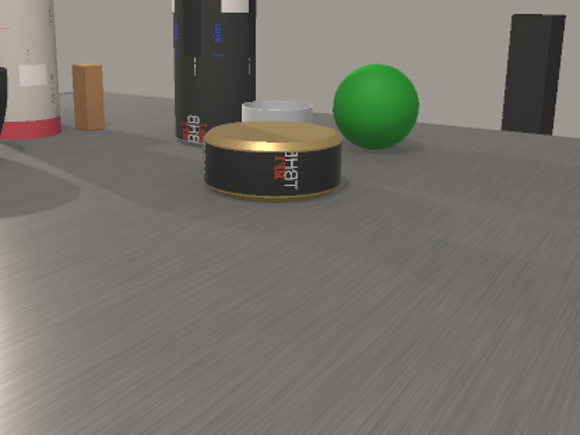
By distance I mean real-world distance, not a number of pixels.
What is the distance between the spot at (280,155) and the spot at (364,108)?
0.149 m.

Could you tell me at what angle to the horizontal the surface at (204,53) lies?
90 deg.

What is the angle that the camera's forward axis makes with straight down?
73 deg.

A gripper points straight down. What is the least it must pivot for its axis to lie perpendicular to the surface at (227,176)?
90 deg.

